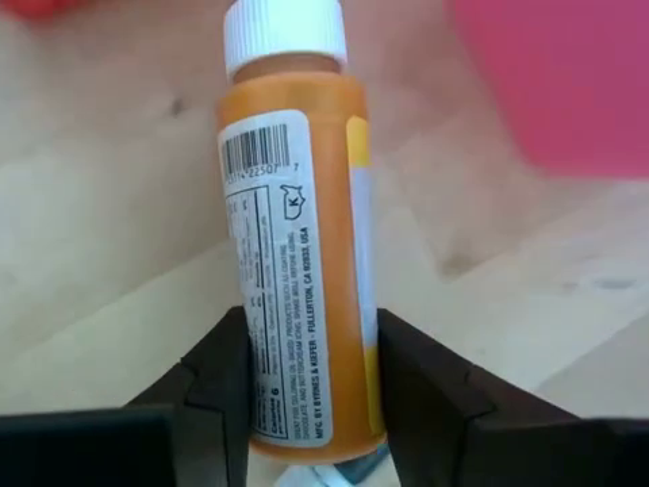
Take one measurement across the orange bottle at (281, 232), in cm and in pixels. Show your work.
Actual span ≈ 2.8 cm
Endpoints: (231, 235), (369, 227)
Span in the image = sqrt((369 - 231)^2 + (235 - 227)^2) = 138 px
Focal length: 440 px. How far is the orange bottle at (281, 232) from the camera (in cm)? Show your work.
Distance from the camera = focal length * actual span / span in the image = 440 * 2.8 / 138 = 8.9 cm
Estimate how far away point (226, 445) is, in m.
0.061
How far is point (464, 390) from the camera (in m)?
0.065
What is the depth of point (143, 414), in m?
0.037
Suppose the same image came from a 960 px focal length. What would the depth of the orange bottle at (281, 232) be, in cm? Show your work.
Distance from the camera = focal length * actual span / span in the image = 960 * 2.8 / 138 = 19.5 cm
